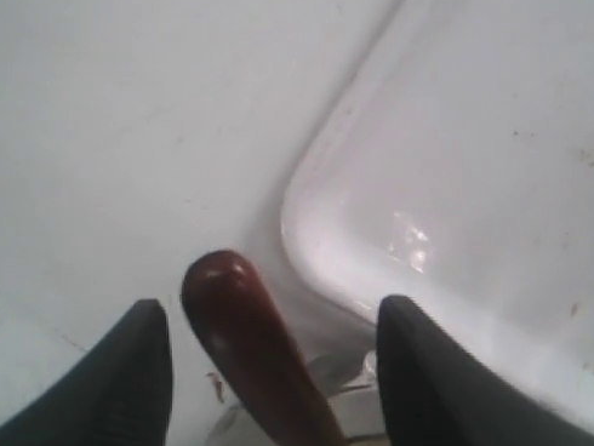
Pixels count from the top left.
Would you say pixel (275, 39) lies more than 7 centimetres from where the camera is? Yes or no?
Yes
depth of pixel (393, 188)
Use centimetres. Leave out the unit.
18
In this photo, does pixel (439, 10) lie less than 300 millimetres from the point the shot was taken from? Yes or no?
Yes
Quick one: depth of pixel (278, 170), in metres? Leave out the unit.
0.18
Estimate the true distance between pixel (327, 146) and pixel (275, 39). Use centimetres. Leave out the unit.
3
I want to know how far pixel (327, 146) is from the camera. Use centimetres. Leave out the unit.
18
